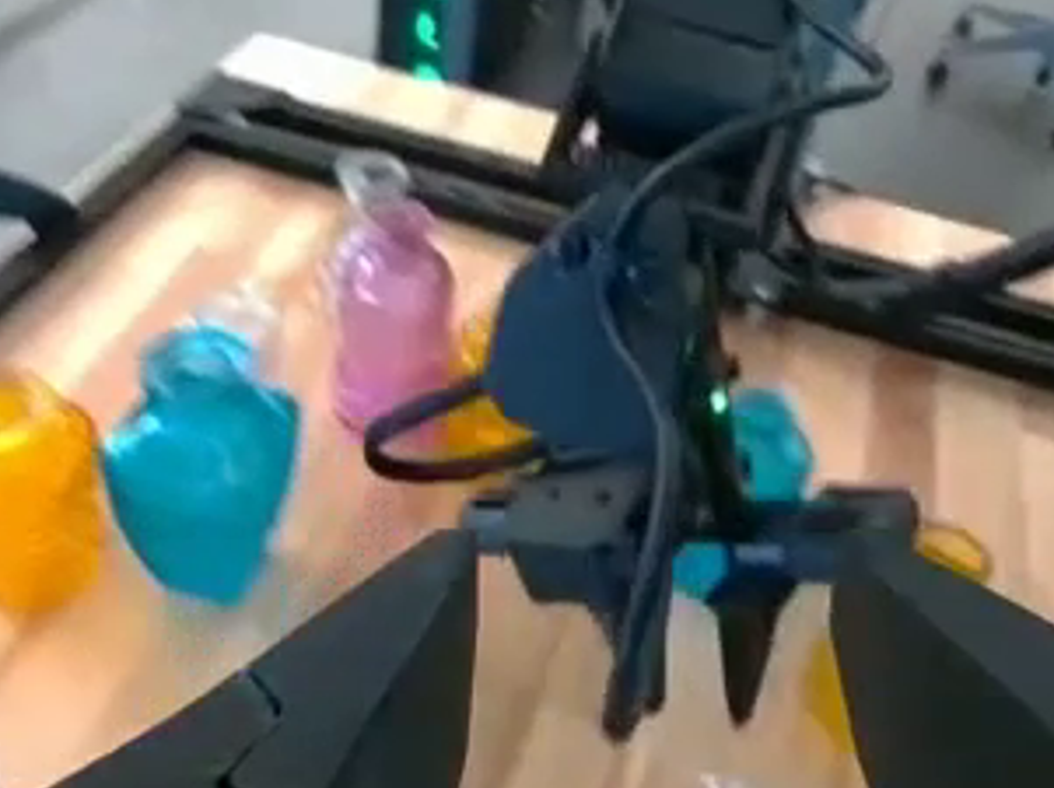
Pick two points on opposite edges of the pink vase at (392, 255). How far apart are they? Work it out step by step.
True span ~ 13.8 cm
Edge pixels: (392, 159), (392, 404)
Span in pixels = 404 - 159 = 245 px
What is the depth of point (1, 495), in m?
0.469
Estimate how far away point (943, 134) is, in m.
2.948
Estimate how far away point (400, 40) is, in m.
2.355
